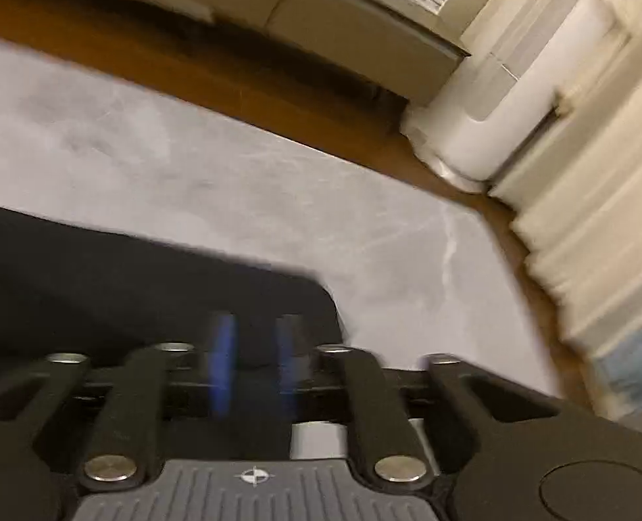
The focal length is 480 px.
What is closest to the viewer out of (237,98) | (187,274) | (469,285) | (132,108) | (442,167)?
(187,274)

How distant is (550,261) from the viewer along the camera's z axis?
1.599 m

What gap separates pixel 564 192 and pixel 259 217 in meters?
1.537

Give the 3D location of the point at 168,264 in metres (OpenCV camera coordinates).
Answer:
(-0.091, 0.003, 0.290)

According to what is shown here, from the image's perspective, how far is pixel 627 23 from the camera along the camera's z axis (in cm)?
133.1

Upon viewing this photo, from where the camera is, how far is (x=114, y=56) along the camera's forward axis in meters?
1.131

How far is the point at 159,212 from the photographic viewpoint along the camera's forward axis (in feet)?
1.049

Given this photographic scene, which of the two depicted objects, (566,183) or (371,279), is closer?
(371,279)

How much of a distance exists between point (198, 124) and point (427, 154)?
140.2 centimetres

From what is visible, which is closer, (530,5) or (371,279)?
(371,279)

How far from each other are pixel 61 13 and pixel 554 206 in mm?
1705

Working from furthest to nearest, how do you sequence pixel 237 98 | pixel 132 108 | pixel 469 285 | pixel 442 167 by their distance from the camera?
1. pixel 442 167
2. pixel 237 98
3. pixel 469 285
4. pixel 132 108

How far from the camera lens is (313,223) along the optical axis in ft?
1.327

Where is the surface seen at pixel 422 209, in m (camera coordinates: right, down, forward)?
(0.109, -0.052, 0.523)

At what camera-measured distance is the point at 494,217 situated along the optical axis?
70.20 inches

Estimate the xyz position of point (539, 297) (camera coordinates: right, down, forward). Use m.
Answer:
(0.757, 0.139, 1.610)

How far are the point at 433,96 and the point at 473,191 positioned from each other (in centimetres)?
43.4

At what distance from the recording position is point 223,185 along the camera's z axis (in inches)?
14.65

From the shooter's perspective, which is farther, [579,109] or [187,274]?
[579,109]

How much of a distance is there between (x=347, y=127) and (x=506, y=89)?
1.833ft

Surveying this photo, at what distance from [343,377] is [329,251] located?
0.309m

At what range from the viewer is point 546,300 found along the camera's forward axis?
162.1cm

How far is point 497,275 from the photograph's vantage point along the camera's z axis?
0.531 meters
